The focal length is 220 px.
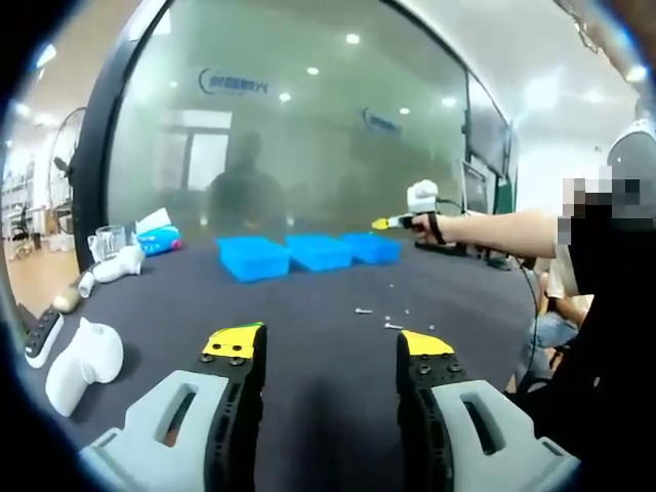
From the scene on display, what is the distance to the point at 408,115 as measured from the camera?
2.951 feet

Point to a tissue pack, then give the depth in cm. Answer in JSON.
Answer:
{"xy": [159, 238], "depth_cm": 43.4}

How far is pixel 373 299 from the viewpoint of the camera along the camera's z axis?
38.2 centimetres

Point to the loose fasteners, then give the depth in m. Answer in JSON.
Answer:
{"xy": [386, 318], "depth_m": 0.314}

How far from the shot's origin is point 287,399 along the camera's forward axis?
0.511 ft

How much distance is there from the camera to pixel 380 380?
0.185m

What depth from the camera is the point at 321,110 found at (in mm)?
690

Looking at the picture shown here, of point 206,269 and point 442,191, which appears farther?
point 442,191

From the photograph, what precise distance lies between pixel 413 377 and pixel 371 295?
337mm

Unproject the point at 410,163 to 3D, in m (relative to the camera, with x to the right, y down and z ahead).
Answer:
(0.368, -0.378, 0.960)

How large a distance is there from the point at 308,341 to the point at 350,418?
0.404ft

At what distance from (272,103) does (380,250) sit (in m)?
0.591

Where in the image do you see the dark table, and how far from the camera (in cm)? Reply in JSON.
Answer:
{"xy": [308, 379], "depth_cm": 18.4}

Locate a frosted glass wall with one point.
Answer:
(308,123)

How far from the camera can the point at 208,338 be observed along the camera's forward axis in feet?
0.733

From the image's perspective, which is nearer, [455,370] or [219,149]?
[455,370]

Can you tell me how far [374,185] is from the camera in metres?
0.873

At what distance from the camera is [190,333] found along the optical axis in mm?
223

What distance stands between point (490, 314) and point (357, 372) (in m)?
0.279

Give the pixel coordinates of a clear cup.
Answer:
[108, 242]

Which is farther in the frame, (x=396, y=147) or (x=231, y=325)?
(x=396, y=147)

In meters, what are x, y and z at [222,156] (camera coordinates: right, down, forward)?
(-0.340, -0.261, 0.566)
